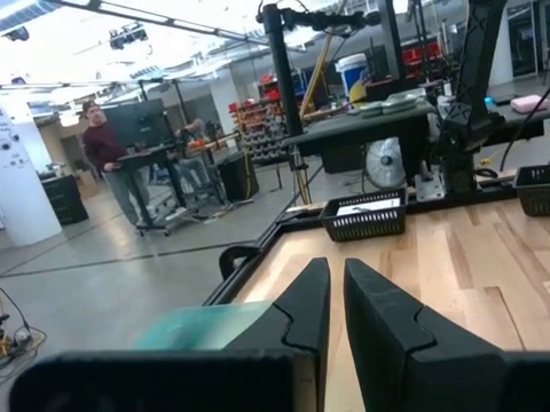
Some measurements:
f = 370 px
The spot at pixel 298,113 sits 3.8 feet from the camera.
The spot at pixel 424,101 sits 3.3 feet from the camera.
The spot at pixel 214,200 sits 15.2 feet from the camera.
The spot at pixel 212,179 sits 14.8 feet from the camera.
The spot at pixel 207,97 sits 16.8 feet from the camera.
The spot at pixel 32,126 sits 16.1 feet from the camera.
